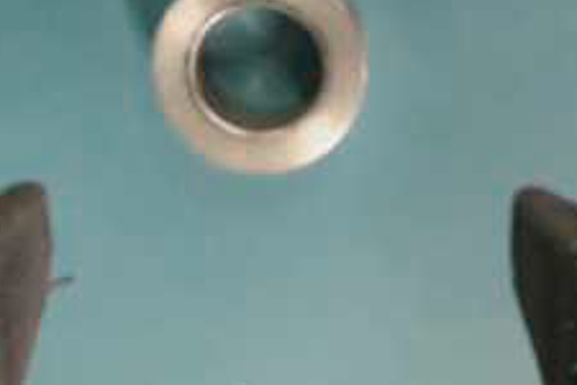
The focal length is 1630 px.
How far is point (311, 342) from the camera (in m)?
0.201
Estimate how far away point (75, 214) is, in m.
0.197
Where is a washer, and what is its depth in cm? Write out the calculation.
Position in the image: (260, 62)
Endpoints: (152, 62), (365, 62)
Apparent size = 365 − 152 = 213 px
Real size ≈ 2.4 cm
Distance from the camera = focal length × real size ÷ apparent size = 1630 × 2.4 ÷ 213 = 18.4 cm
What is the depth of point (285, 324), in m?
0.201
